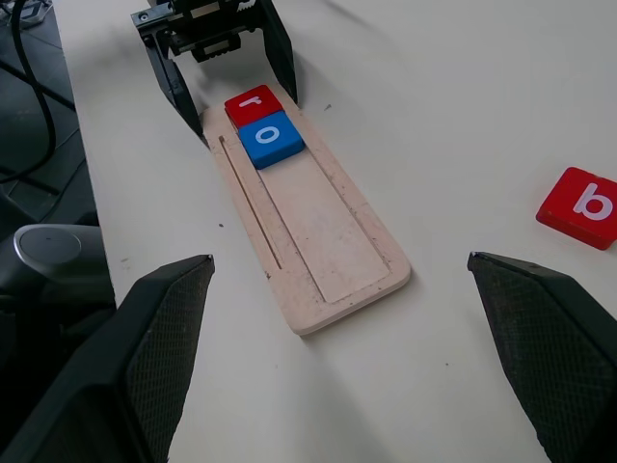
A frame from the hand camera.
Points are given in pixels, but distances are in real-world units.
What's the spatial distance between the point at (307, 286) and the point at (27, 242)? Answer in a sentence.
I get 31.8 cm.
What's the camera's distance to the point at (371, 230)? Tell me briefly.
Roughly 18.8 cm.
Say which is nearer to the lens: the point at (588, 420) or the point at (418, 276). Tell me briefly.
Going with the point at (588, 420).
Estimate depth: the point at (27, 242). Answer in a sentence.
The point at (27, 242) sits about 35.6 cm away.
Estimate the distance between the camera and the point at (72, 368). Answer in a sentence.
It's 5.7 cm away.
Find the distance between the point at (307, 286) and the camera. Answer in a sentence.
I'd say 17.9 cm.
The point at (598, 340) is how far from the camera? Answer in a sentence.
Its depth is about 6.1 cm.
